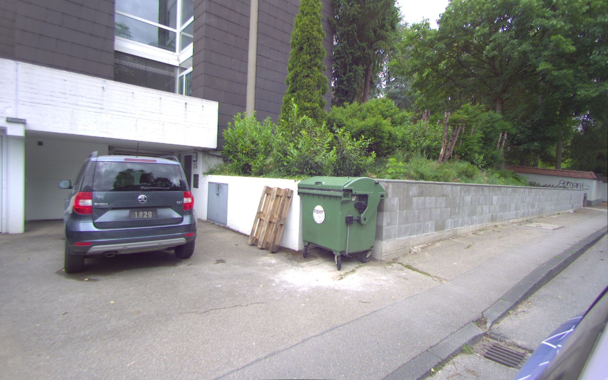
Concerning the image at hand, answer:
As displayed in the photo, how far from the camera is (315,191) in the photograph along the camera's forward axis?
5.36m

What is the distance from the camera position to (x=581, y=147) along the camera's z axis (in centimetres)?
2323

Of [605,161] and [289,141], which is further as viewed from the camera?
[605,161]

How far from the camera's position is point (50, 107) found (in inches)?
266

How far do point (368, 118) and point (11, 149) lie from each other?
8281mm

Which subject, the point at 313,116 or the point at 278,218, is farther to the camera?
the point at 313,116

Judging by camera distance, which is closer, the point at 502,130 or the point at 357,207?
the point at 357,207

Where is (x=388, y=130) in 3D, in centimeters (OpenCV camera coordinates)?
(245, -148, 867)

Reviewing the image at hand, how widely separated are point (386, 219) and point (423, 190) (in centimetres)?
136

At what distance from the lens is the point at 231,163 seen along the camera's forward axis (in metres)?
8.88

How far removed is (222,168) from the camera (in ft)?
29.5

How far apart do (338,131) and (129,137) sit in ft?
17.5

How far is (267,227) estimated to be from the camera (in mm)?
6439

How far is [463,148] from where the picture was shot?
1424cm

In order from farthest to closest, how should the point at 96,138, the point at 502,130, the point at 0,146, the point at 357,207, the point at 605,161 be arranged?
the point at 605,161 → the point at 502,130 → the point at 96,138 → the point at 0,146 → the point at 357,207

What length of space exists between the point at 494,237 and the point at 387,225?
350 cm

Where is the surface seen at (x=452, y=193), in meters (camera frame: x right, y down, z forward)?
(3.54, 0.16, 7.31)

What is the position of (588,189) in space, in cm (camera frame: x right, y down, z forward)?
(1940, 23, 2115)

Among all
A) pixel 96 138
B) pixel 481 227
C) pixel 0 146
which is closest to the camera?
pixel 0 146

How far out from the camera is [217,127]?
9.38 metres

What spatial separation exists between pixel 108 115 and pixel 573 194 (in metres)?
21.3

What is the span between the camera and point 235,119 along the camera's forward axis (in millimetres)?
8966

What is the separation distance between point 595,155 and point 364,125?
2289 centimetres
